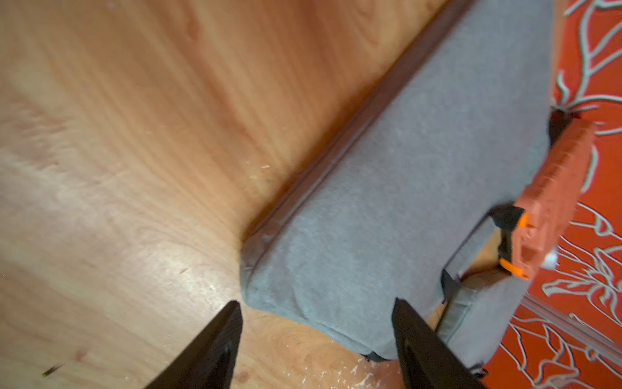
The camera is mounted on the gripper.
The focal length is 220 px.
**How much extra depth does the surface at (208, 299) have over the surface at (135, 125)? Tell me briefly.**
5.2 cm, approximately.

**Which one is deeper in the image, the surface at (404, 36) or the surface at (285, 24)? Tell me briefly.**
Looks like the surface at (404, 36).

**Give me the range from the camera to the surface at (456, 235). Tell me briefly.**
It's about 26.6 cm away.

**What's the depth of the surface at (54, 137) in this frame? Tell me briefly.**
Roughly 10.3 cm from the viewpoint.

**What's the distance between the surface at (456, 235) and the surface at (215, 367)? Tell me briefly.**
Around 28.3 cm, point to point.

